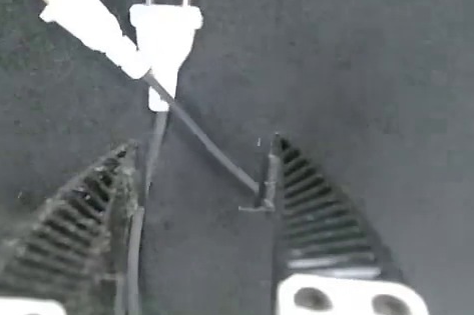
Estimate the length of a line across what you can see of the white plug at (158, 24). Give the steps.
Actual size ~ 2.5 cm
Edges: (130, 14), (193, 37)
Apparent size = sqrt((193 - 130)**2 + (37 - 14)**2) = 67 px
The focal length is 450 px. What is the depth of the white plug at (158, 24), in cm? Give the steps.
Distance = focal length * actual size / apparent size = 450 * 2.5 / 67 = 16.8 cm
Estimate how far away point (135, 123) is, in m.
0.183
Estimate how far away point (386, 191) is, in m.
0.220
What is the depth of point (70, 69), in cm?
17.0
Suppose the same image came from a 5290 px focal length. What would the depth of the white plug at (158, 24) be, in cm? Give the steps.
Distance = focal length * actual size / apparent size = 5290 * 2.5 / 67 = 197.4 cm
